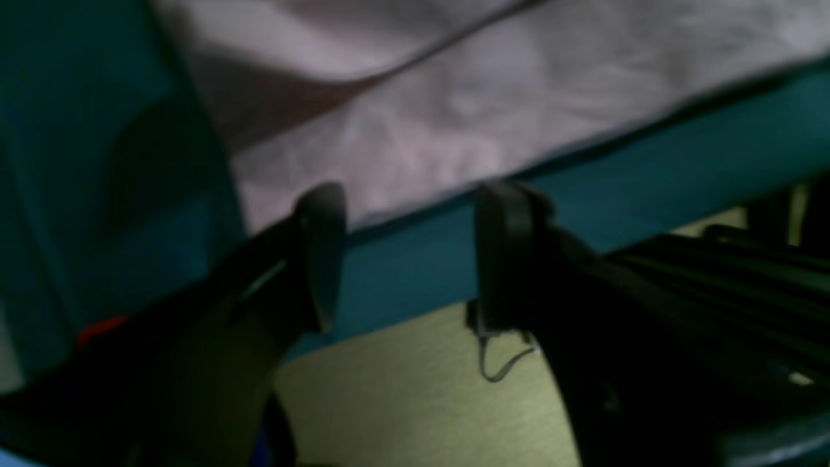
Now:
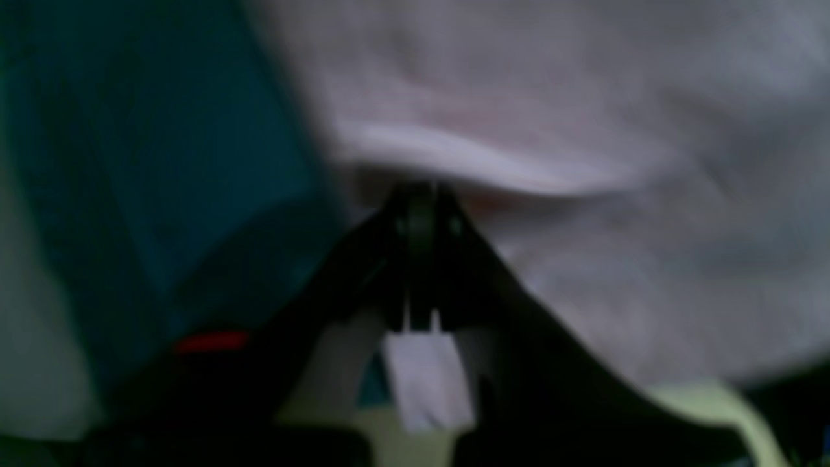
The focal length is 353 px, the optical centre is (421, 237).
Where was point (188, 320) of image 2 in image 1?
[85, 313]
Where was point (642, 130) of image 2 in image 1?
[423, 97]
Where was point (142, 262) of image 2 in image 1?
[38, 266]
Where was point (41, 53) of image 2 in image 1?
out of view
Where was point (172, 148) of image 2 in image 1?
[53, 162]
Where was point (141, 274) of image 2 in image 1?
[38, 277]
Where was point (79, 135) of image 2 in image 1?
out of view
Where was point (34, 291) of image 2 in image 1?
out of view
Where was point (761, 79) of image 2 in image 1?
[499, 49]
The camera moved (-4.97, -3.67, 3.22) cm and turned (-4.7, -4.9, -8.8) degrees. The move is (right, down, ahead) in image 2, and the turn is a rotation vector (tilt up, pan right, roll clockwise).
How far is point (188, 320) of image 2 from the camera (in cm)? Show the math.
In image 1: (85, 313)
Lens distortion: small
Without the rotation = (85, 313) rotated by (4.7, 4.9, 8.8) degrees = (136, 233)
Parallax in y = 233 - 320 = -87 px
Pixels from centre = 233 - 237 = -4 px
Depth = (focal length · move down - pixels from centre · move ahead) / parallax = (353 · (-3.67) - (-4) · 3.22) / (-87) = (-1295.51 - (-12.88)) / (-87) = -1282.63 / (-87) = 14.7 cm
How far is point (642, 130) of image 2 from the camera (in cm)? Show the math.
In image 1: (423, 97)
Lens distortion: small
Without the rotation = (423, 97) rotated by (4.7, 4.9, 8.8) degrees = (479, 66)
Parallax in x = 479 - 642 = -163 px
Pixels from centre = 479 - 421 = 58 px
Depth = (focal length · move right - pixels from centre · move ahead) / parallax = (353 · (-4.97) - 58 · 3.22) / (-163) = (-1754.41 - 186.76) / (-163) = -1941.17 / (-163) = 11.9 cm
